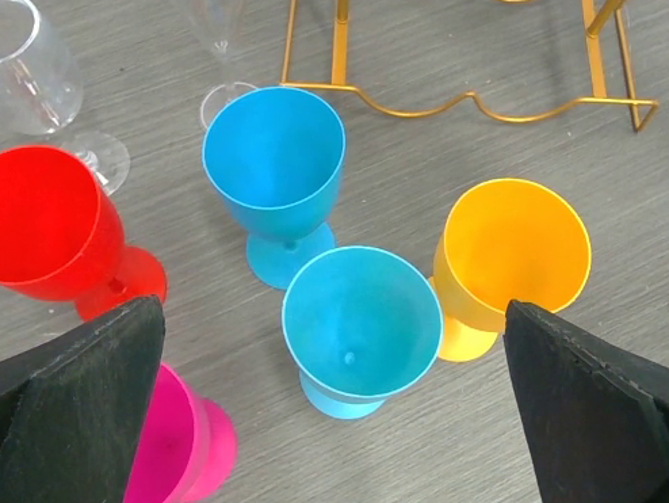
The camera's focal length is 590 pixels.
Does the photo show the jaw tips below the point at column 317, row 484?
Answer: No.
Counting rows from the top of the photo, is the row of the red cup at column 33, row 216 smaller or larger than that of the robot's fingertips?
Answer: Smaller.
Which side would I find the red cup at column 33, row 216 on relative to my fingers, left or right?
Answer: Left.
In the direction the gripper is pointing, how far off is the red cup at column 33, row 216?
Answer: 173 mm.
